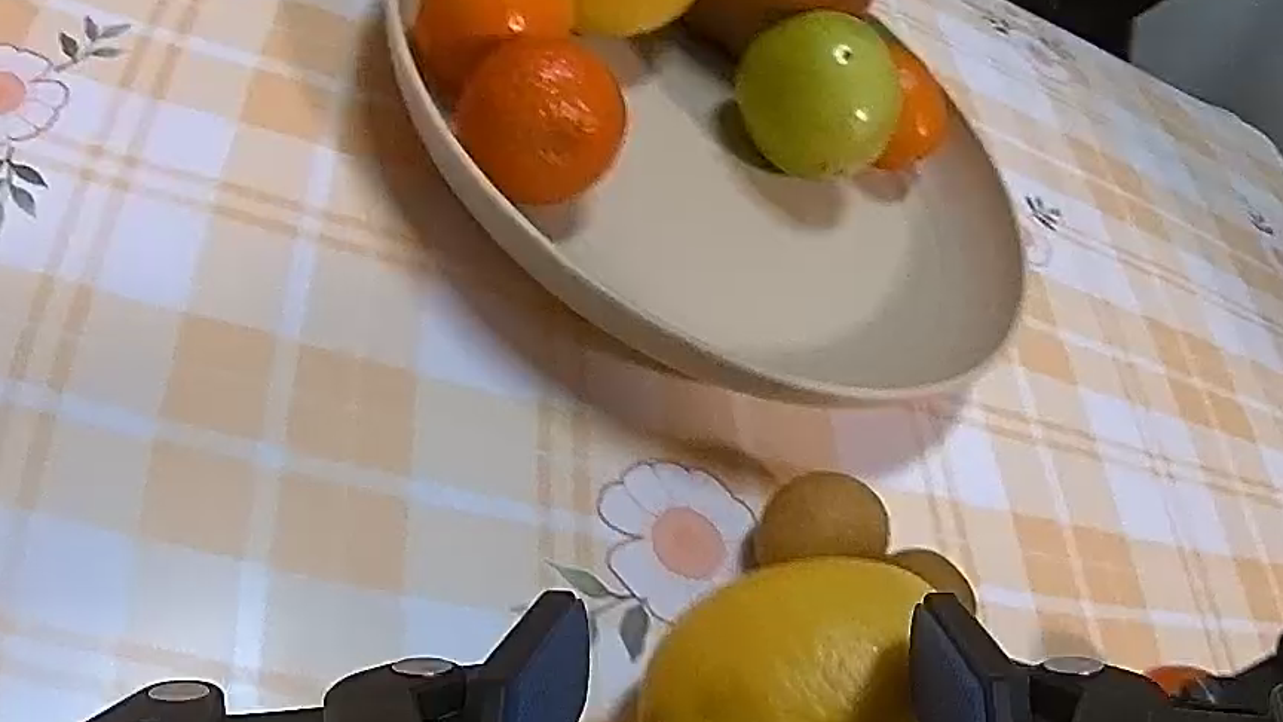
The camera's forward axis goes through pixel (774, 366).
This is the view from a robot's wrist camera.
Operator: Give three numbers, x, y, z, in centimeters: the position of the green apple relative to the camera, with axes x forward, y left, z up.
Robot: [29.2, -2.1, 7.5]
